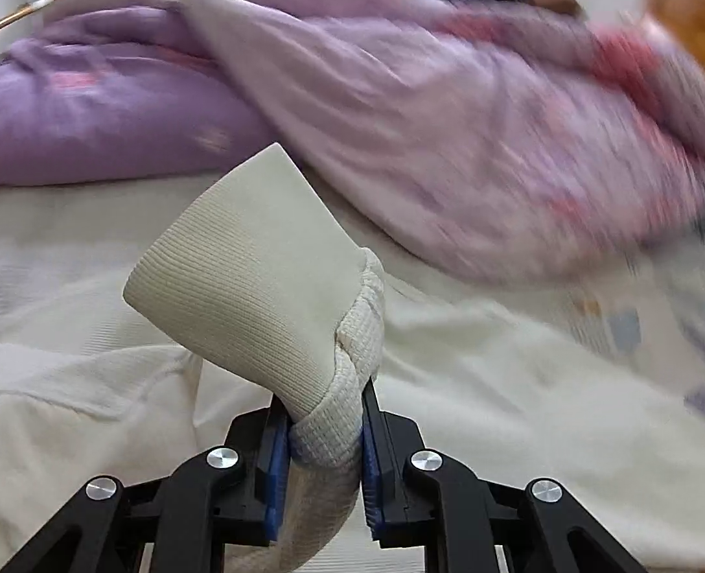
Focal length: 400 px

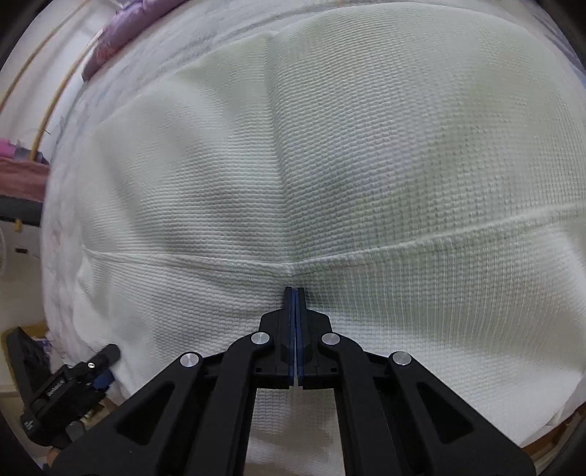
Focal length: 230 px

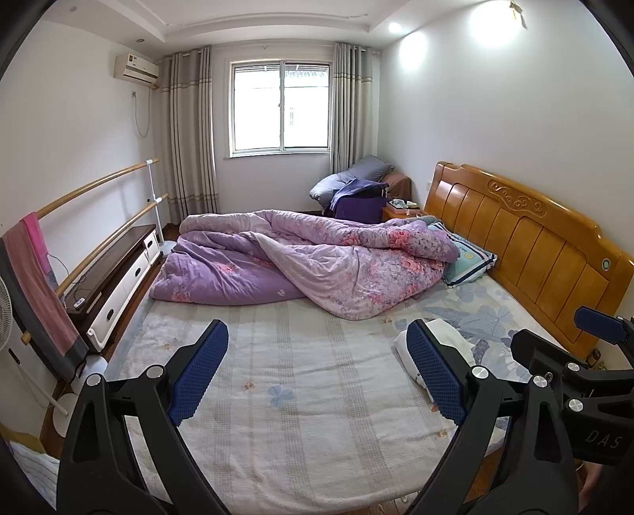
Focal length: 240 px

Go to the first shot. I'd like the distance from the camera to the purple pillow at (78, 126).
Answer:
Maybe 42.2 cm.
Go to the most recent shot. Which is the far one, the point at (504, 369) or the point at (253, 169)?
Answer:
The point at (253, 169), by depth.
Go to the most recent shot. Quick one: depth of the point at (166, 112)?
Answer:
Its depth is about 240.4 cm.
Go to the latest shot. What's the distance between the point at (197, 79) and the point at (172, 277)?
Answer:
Around 287.8 cm, point to point.
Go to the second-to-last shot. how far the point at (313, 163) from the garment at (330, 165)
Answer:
Around 0.9 cm.
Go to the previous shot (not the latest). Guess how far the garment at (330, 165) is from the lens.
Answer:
The depth is 11.1 cm.
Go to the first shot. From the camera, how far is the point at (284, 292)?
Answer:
I'd estimate 9.4 cm.
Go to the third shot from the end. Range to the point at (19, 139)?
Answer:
Roughly 40.3 cm from the viewpoint.
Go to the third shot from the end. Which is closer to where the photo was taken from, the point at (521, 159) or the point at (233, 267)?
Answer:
The point at (233, 267) sits closer.
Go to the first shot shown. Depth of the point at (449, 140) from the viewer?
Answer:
The camera is 46.1 cm from the point at (449, 140).
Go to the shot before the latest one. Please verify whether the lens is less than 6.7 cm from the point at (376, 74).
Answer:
nope
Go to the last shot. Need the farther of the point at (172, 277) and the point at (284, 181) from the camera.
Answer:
The more distant is the point at (284, 181).
